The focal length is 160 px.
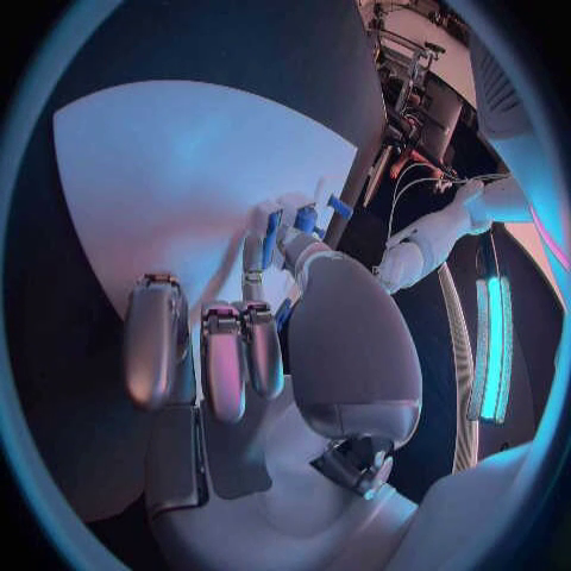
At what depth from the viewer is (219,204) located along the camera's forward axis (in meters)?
0.09

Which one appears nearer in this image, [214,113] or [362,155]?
[214,113]

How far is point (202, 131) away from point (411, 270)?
0.42 metres

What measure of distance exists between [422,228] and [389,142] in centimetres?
39.2

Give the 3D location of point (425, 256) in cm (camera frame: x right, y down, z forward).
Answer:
(35.4, -5.6, 30.0)

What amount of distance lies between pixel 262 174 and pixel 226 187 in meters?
0.03

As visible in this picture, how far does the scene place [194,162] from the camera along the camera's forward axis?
0.07 metres

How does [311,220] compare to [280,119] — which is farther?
[311,220]

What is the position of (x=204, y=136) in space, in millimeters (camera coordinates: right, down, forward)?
(-39, -59, 61)

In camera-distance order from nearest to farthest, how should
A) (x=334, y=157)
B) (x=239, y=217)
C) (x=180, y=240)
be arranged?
1. (x=180, y=240)
2. (x=239, y=217)
3. (x=334, y=157)

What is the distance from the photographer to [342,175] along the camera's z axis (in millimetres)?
256

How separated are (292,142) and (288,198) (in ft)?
0.15

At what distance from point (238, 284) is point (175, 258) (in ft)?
0.27

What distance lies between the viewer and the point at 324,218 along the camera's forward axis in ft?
0.93

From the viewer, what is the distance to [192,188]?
71 mm

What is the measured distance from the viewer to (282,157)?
0.12m

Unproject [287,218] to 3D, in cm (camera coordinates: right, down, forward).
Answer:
(0.5, -4.9, 14.3)

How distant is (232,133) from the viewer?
0.238 ft

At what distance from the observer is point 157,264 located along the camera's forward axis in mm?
73

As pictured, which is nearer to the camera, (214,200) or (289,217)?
(214,200)

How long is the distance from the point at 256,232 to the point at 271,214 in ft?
0.07

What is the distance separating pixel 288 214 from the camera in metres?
0.14

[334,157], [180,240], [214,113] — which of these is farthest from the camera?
[334,157]
